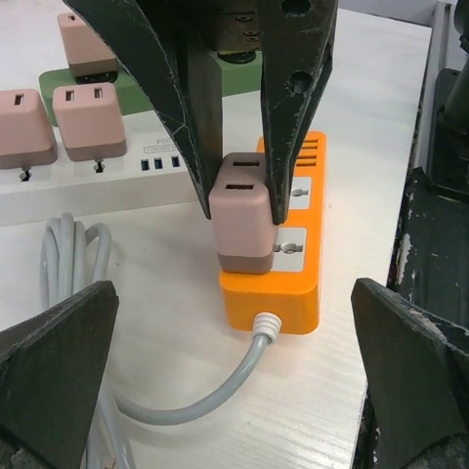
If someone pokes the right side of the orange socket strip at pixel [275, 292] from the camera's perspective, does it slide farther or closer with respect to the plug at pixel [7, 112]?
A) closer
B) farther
A) closer

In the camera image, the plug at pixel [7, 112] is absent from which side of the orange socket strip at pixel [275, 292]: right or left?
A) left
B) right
B) right

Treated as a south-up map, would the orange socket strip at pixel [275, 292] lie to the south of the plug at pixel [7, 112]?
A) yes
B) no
B) no

